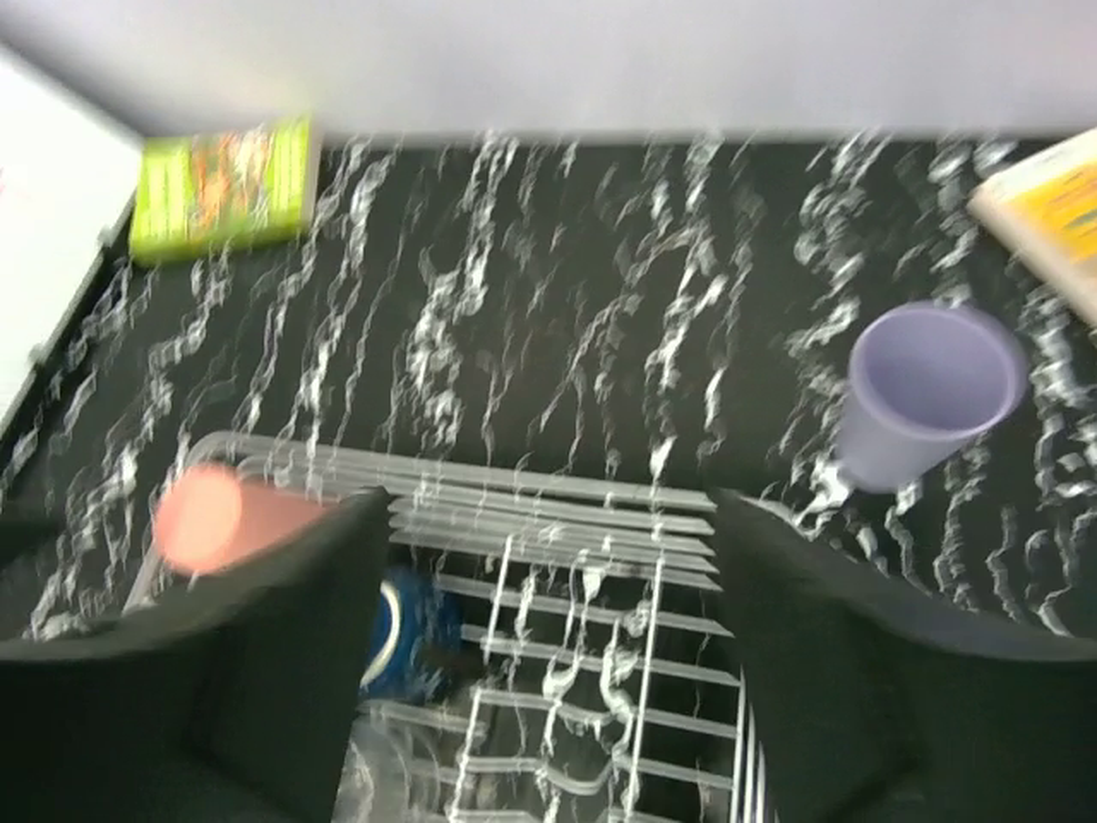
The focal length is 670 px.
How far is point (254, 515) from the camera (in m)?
0.40
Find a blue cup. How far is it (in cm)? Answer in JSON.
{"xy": [417, 624], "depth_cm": 40.2}
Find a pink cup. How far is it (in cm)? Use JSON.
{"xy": [215, 522], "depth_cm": 38.9}
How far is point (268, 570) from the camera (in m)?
0.10
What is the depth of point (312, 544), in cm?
10.8
